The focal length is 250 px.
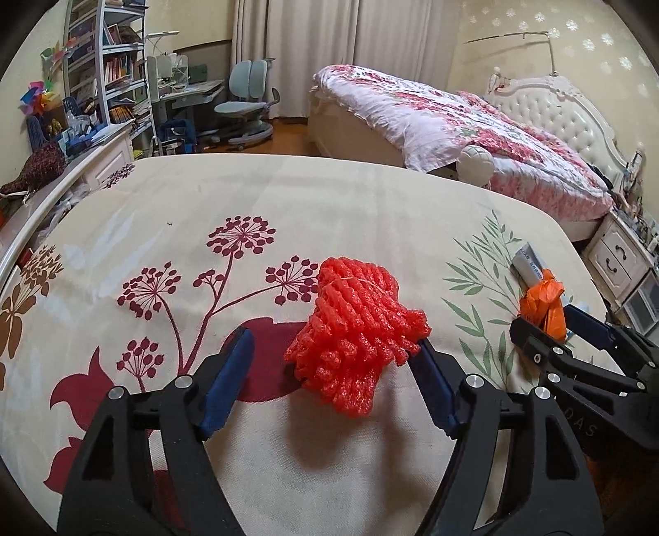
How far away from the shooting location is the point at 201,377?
0.073m

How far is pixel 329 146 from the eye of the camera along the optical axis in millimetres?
1552

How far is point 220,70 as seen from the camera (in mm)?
1813

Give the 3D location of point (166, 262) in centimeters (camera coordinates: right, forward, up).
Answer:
(-12.8, 16.9, 0.4)

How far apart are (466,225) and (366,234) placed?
11.6cm

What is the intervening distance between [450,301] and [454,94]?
2.686 m

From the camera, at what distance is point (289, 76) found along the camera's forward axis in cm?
203.5

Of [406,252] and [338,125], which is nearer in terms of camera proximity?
[406,252]

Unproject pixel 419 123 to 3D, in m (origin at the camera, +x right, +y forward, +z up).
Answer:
(0.242, 0.580, 0.388)

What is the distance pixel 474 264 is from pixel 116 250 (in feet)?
1.056

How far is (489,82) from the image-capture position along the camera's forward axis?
6.195ft

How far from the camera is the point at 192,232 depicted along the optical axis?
195 mm

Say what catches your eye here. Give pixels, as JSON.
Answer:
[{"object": "red foam net", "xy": [356, 334]}]

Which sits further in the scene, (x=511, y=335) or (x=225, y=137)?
(x=225, y=137)

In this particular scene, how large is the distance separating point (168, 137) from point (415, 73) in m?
2.652

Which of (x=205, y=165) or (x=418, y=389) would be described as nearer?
(x=418, y=389)

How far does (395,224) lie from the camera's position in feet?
0.727

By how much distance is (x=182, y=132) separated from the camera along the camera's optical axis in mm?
1401
